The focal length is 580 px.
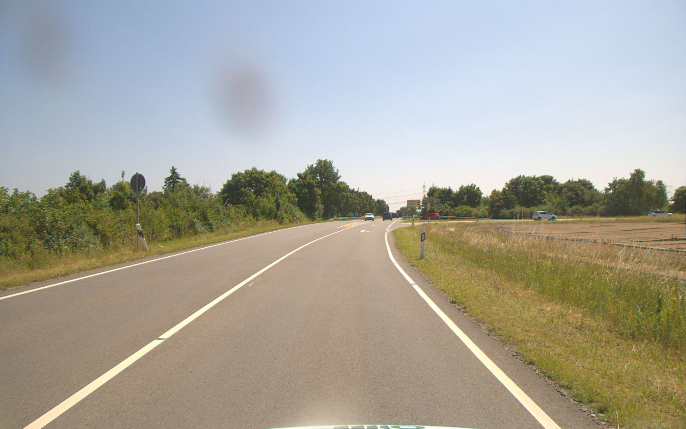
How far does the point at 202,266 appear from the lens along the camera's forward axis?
1597 cm

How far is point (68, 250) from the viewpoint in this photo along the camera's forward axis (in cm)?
1775

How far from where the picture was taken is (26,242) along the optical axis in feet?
54.8

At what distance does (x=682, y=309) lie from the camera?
7.27m

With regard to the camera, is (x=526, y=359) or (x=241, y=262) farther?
(x=241, y=262)

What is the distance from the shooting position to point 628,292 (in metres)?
8.98

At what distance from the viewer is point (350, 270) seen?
15.4 m

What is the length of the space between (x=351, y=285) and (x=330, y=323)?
415 centimetres

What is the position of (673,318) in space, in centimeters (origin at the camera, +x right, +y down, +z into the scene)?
(407, 128, 723)

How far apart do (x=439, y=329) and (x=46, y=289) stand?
300 inches

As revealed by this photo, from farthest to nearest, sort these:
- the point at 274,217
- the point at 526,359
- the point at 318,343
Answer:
the point at 274,217, the point at 318,343, the point at 526,359

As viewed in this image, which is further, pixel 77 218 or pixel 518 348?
pixel 77 218

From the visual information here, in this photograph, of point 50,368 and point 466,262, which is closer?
point 50,368

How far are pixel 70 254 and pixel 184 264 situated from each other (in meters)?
4.15

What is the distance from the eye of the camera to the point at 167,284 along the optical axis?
1193 centimetres

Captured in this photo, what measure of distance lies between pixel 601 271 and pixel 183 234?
2747 cm

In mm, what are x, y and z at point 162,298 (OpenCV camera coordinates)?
(-3218, 1445, 9988)

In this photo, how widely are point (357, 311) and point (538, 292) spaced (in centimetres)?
439

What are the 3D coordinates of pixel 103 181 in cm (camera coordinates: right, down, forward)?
(-1939, -220, 4562)

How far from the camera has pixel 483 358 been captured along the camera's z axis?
6.17 m

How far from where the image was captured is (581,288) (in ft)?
33.7

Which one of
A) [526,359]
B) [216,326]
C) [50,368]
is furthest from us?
[216,326]

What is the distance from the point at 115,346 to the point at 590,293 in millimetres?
7752
